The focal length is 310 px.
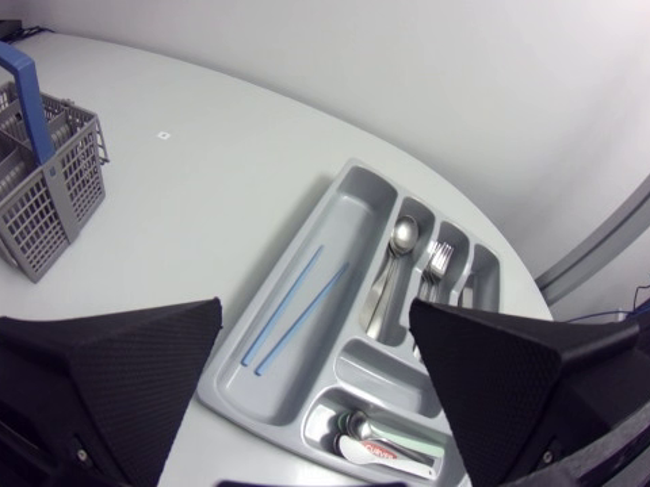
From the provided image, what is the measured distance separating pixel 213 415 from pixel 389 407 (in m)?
0.155

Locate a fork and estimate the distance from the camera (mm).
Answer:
(436, 257), 424 mm

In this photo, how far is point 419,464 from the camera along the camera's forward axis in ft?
0.812

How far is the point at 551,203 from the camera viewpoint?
0.639 metres

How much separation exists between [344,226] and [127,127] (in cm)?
36.5

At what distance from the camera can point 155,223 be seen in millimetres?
312

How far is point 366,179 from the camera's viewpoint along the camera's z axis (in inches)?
16.73

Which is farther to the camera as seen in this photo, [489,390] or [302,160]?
[302,160]

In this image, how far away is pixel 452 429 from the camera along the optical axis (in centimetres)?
7.2

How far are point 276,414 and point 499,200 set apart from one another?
0.699m

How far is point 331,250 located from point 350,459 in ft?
0.797

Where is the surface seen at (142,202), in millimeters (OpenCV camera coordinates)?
(-218, -47, 321)

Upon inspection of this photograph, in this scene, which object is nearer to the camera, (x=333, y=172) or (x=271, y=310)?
(x=271, y=310)

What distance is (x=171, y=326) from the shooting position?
6.9 cm

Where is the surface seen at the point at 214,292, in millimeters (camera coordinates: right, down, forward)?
(-111, 51, 296)

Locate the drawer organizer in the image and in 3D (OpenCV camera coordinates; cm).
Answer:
[352,203], at (4.1, -5.8, 44.9)

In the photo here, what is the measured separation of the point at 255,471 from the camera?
0.683ft

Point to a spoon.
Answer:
(400,237)

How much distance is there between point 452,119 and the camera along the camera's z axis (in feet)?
1.863

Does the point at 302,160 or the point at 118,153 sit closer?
the point at 118,153
